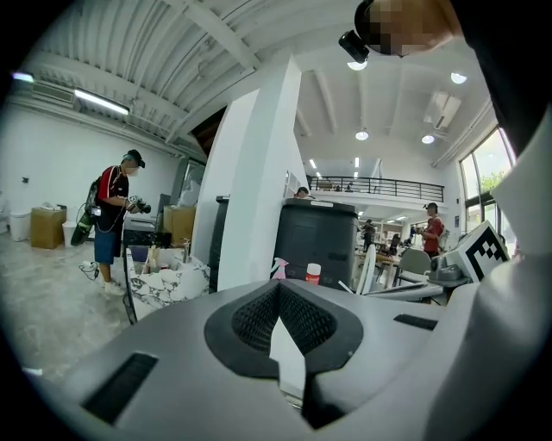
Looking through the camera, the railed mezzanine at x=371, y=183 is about 5145 millimeters away.
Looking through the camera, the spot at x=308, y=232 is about 791 millimeters away.
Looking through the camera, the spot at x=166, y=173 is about 2749 millimeters away.
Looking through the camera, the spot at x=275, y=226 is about 783 millimeters away.
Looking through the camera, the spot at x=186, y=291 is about 601 millimeters away.
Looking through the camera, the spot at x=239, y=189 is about 678 millimeters away.
